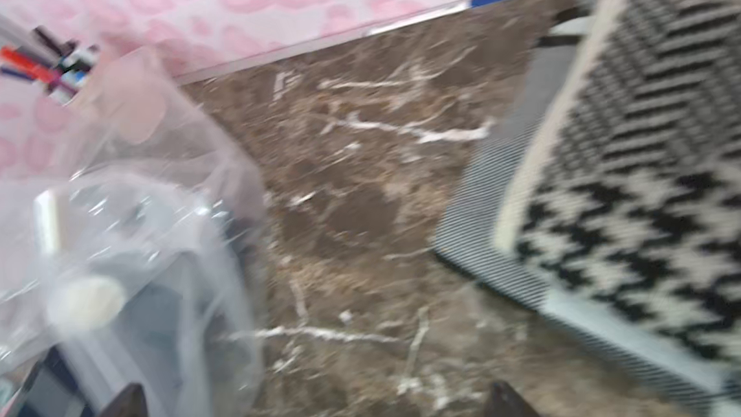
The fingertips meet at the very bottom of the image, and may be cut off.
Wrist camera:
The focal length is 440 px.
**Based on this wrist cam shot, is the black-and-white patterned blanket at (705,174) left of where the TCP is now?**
no

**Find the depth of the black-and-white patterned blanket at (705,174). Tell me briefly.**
7.6 inches.

